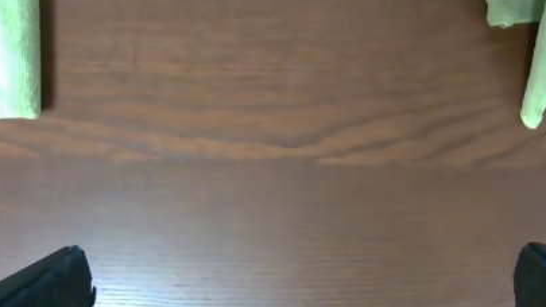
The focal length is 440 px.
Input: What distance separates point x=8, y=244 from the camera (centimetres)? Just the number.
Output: 39.6
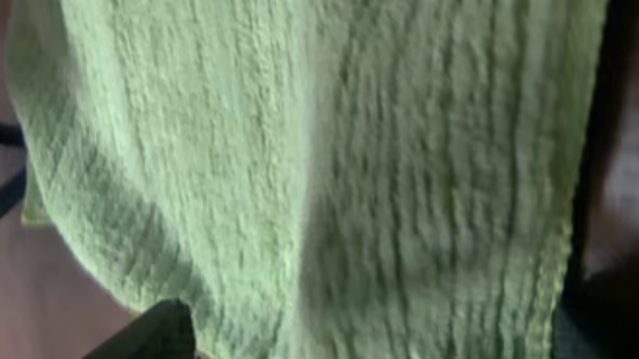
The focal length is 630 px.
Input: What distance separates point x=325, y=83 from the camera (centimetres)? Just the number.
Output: 10.9
